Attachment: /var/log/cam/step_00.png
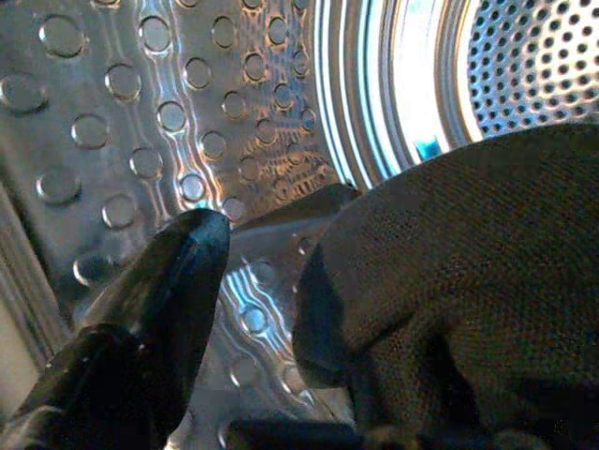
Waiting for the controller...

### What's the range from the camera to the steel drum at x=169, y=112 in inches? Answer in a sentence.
The steel drum at x=169, y=112 sits about 10.9 inches away.

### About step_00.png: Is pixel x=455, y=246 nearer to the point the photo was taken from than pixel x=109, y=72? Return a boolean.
True

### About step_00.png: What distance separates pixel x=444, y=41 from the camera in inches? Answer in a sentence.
It's about 14.6 inches away.

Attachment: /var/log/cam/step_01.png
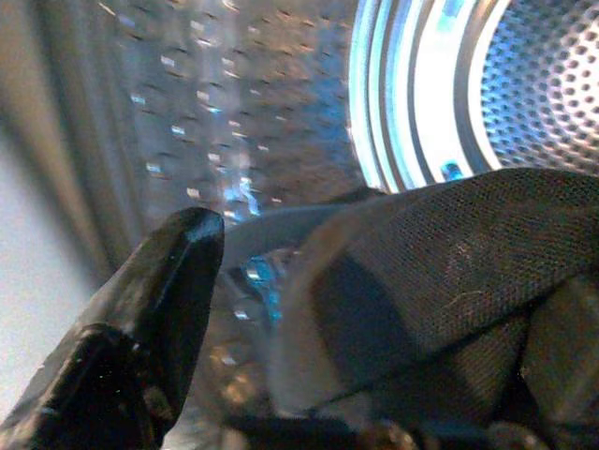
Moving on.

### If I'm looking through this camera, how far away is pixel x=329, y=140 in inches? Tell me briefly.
Somewhere near 19.2 inches.

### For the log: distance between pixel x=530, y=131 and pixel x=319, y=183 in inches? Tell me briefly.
Best guess: 10.2 inches.

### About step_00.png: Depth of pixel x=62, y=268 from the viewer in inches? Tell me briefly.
Approximately 7.7 inches.

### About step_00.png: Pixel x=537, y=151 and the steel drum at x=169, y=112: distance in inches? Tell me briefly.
Roughly 10.2 inches.

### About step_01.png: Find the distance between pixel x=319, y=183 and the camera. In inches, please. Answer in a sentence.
That's 19.0 inches.

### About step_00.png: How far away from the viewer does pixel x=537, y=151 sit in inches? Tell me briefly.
Around 2.6 inches.

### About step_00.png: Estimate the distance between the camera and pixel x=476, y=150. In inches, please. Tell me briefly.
3.0 inches from the camera.

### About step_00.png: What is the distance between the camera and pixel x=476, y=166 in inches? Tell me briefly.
2.8 inches or so.

